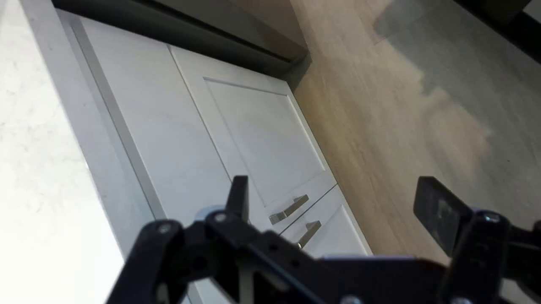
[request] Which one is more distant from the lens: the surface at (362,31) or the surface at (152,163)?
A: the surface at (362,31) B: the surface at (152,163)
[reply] A
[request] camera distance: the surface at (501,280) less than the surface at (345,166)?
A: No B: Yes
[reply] B
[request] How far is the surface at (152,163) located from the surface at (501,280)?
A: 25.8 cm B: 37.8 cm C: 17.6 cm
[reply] B
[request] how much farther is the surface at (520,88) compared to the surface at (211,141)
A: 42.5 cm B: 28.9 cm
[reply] B
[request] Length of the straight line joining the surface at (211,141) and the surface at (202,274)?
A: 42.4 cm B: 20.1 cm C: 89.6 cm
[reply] A
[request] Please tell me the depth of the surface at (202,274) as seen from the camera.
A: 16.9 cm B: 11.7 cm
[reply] B
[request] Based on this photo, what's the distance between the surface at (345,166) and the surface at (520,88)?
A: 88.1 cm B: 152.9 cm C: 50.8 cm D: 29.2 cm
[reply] C
